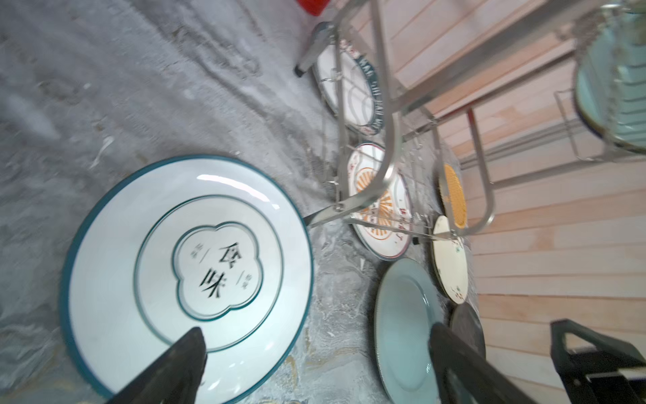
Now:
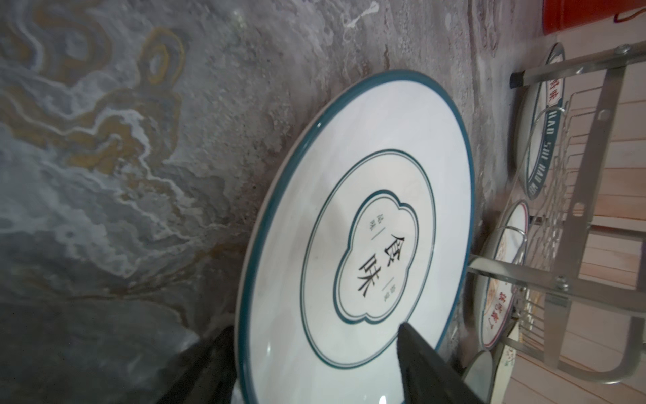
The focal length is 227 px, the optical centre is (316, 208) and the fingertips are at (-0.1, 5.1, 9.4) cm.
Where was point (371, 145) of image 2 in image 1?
[156, 214]
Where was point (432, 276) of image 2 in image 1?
[286, 248]
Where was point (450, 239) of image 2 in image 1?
[281, 218]
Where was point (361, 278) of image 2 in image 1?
[207, 289]
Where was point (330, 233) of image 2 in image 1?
[154, 280]
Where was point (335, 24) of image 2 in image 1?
[80, 173]
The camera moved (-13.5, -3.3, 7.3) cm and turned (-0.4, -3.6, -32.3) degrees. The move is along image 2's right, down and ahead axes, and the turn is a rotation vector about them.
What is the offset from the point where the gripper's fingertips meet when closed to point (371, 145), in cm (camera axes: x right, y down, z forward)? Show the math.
Match in image 1: (156, 214)
Lens distortion: small
Corrected for the turn = (156, 214) rotated by (0.4, 3.6, 32.3) degrees = (196, 133)
Shift in x = 196 - 371 = -175 px
Pixels from centre = 196 - 316 = -120 px
Depth = (focal length * move right - pixels from centre * move ahead) / shift = (227 * (-13.5) - (-120) * 7.3) / (-175) = (-3064.5 - (-876)) / (-175) = -2188.5 / (-175) = 12.5 cm
Right of the camera ≈ 3.0 cm
Down from the camera ≈ -3.2 cm
From the fingertips = (right, down, depth) - fingertips = (3.0, -3.2, 12.5) - (-0.1, 5.1, 9.4) = (3.1, -8.3, 3.1) cm
Would closing now pinch that exact spot? no
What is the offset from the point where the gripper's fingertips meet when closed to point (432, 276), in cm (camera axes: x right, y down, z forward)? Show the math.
Match in image 1: (286, 248)
Lens distortion: small
Corrected for the turn = (286, 248) rotated by (0.4, 3.6, 32.3) degrees = (284, 228)
Shift in x = 284 - 432 = -148 px
Pixels from centre = 284 - 316 = -32 px
Depth = (focal length * move right - pixels from centre * move ahead) / shift = (227 * (-13.5) - (-32) * 7.3) / (-148) = (-3064.5 - (-233.6)) / (-148) = -2830.9 / (-148) = 19.1 cm
Right of the camera ≈ 9.8 cm
Down from the camera ≈ 5.4 cm
From the fingertips = (right, down, depth) - fingertips = (9.8, 5.4, 19.1) - (-0.1, 5.1, 9.4) = (9.9, 0.3, 9.7) cm
Would closing now pinch that exact spot? no
